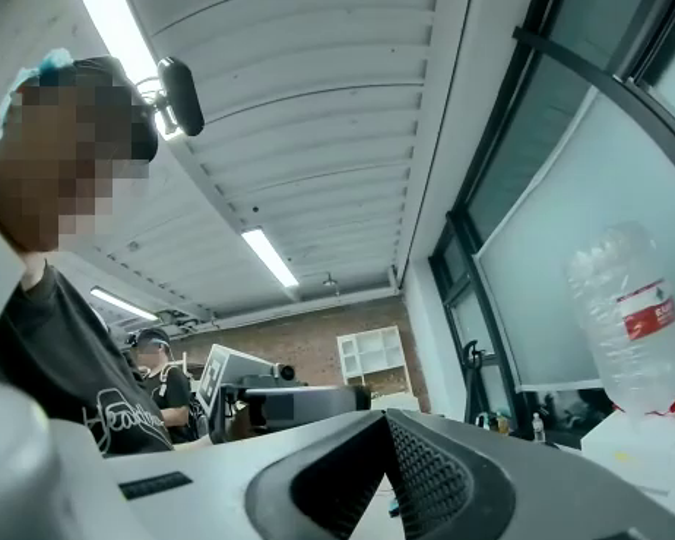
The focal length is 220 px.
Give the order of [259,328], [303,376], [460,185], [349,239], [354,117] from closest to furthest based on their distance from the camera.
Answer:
[354,117] → [460,185] → [349,239] → [303,376] → [259,328]

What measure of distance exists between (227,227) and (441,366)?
2862mm

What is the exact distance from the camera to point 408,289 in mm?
3468

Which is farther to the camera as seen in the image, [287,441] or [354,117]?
[354,117]

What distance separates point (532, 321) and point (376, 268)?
269.2 cm

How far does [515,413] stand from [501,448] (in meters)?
2.034

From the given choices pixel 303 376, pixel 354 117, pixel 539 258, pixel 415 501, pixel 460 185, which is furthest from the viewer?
pixel 303 376

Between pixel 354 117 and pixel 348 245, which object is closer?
pixel 354 117

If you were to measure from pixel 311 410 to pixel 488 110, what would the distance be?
76.34 inches

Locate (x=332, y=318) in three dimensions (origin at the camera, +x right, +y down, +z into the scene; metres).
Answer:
(-0.103, 0.844, 3.853)

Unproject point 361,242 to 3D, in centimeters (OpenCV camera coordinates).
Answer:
(32.1, -38.2, 300.5)

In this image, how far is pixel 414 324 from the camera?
331.6cm

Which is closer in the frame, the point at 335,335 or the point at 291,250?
the point at 291,250

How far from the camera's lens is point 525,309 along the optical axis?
3.929 feet

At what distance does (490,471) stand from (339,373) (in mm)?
3668

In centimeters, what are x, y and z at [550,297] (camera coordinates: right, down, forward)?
(128.2, 13.4, 95.2)

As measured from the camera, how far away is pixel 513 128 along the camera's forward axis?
1.116 metres

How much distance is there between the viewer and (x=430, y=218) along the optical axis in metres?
2.314

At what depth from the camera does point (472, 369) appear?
3.277 ft

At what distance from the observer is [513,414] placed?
1.168 metres

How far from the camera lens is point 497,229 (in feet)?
4.746

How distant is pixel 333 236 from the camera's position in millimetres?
2820

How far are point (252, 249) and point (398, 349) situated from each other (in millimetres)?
2597
